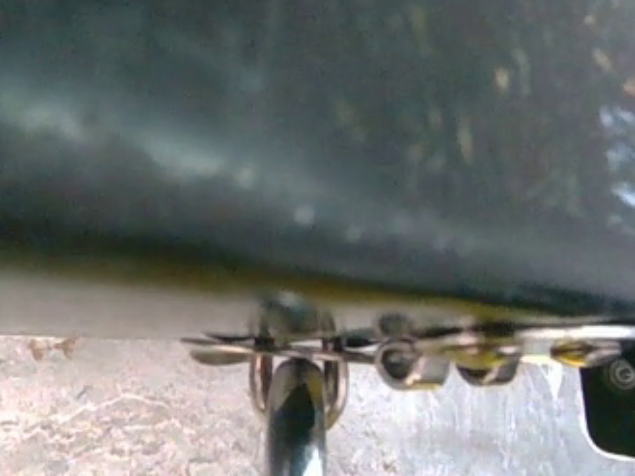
What's the as-the-crow-flies distance from point (591,120) to point (332,124)? Give it in inches. Digits only.

1.1

Work out whether point (303,376) or point (47,403) is the more distant one.

point (47,403)

Is it more than 2.7 inches from the camera to point (332,124)? Answer yes or no.

no

how far away is point (340,31) from the camera in this shot
Give it in inches. Digits only.

1.8

If I'm looking through this camera, how far away is point (607,205)? Give it in inches. Digits only.

2.5

For this image, determine the depth of point (240,424). Give it in inches. Digits only.

8.1

How far do you reckon point (240,424) is from point (47,403)? Give it in inches. Digits only.

2.5

From this vantage point, how far off is point (591,120)? Give it in inches. Digits only.

2.5

